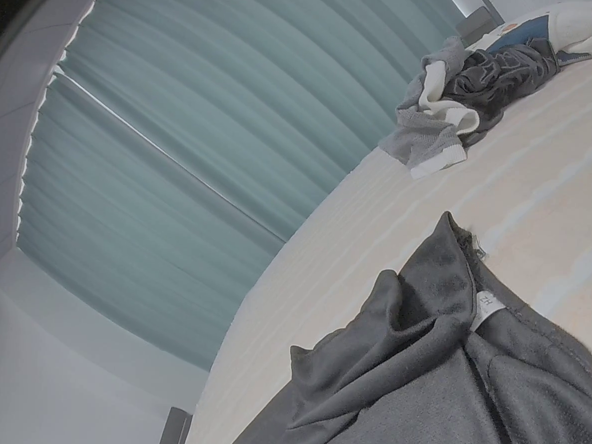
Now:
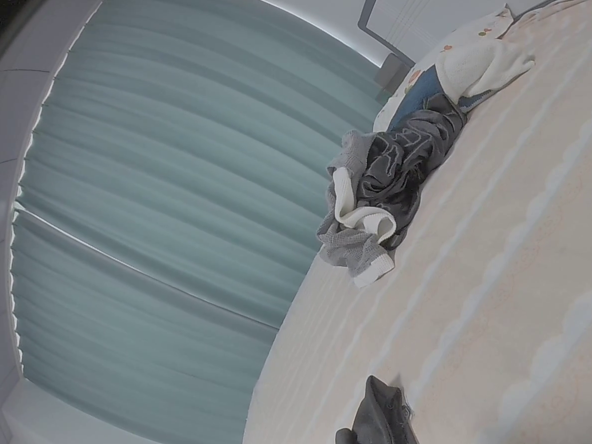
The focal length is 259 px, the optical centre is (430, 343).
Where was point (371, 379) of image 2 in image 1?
[447, 214]
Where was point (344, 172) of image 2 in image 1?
[441, 65]
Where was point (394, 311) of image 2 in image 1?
[468, 184]
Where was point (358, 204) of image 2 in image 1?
[444, 97]
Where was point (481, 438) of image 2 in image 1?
[587, 256]
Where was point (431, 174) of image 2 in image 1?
[517, 99]
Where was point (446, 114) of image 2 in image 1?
[545, 57]
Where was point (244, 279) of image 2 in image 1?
[266, 184]
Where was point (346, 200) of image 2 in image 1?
[436, 88]
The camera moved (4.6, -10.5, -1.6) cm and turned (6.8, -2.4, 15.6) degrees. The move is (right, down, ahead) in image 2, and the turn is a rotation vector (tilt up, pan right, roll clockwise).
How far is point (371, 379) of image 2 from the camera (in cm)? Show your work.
Match in image 1: (447, 214)
Lens distortion: too large to triangulate
Estimated depth ≈ 21.1 cm
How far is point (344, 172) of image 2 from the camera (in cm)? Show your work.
Match in image 1: (441, 65)
Lens distortion: too large to triangulate
Estimated depth ≈ 30.5 cm
